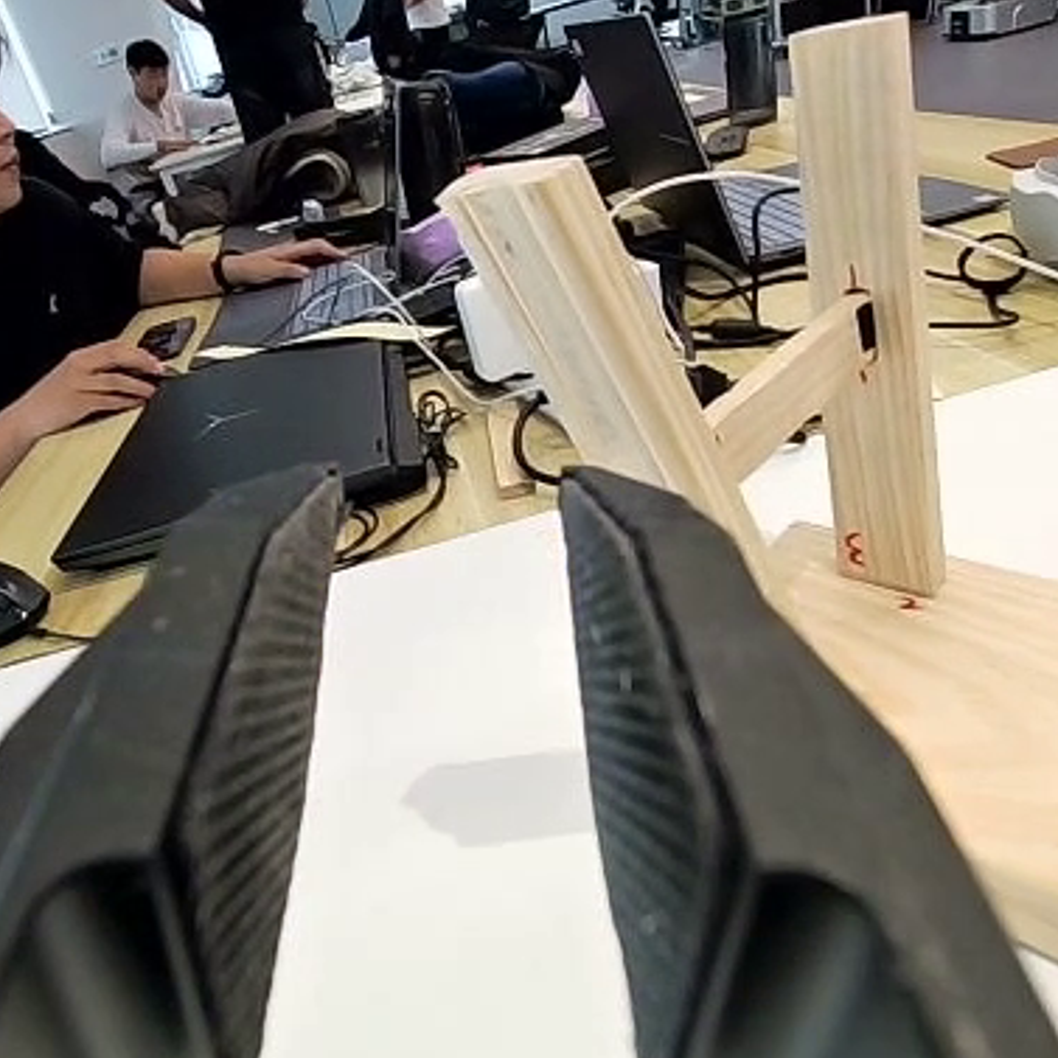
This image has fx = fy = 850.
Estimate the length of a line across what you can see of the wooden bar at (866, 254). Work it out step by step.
Real size ≈ 20.3 cm
Edge pixels: (847, 24), (894, 587)
Size in pixels = √((894 - 847)² + (587 - 24)²) = 565 px
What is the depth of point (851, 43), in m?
0.245
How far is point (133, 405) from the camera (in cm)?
89.4
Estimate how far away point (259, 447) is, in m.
0.658
